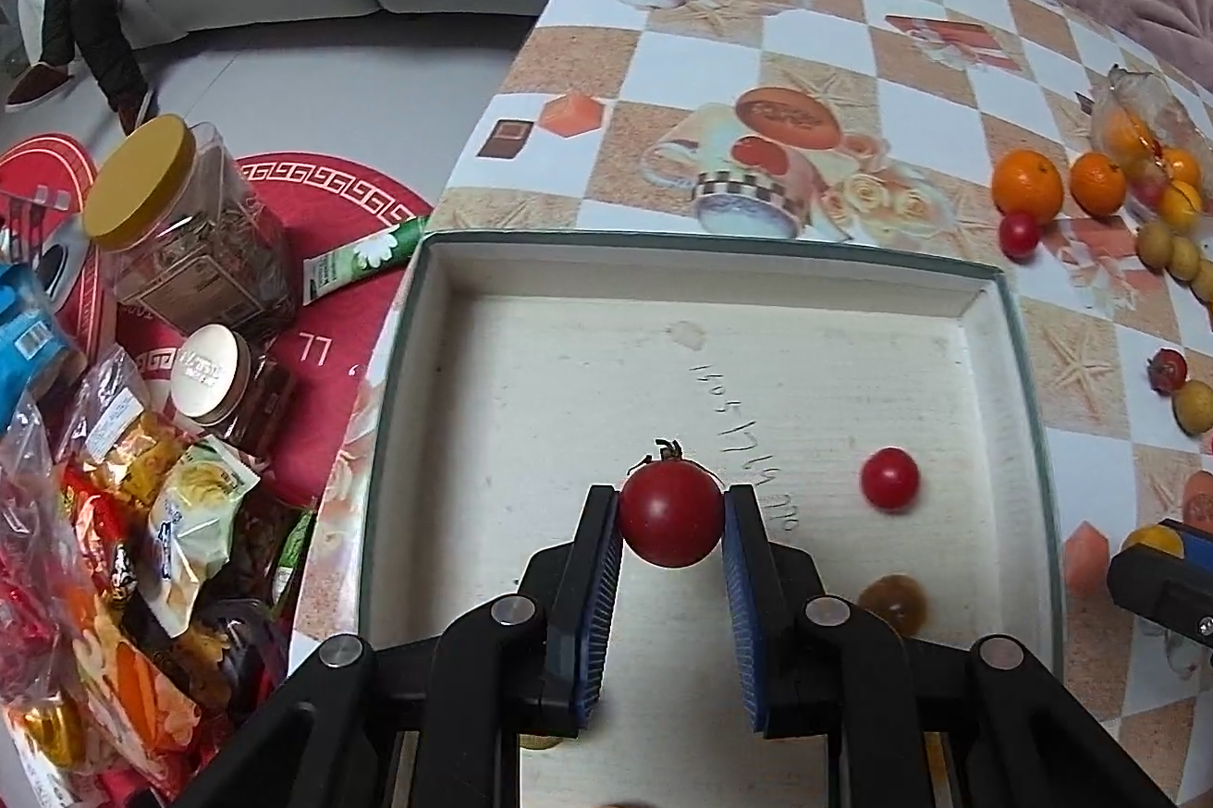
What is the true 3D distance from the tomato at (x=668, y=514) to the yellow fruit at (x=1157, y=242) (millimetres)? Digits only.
313
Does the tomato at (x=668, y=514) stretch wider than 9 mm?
Yes.
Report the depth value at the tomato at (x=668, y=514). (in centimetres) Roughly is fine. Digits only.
11
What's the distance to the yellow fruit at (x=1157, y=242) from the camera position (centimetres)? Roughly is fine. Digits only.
23
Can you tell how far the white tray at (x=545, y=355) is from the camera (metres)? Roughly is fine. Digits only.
0.19
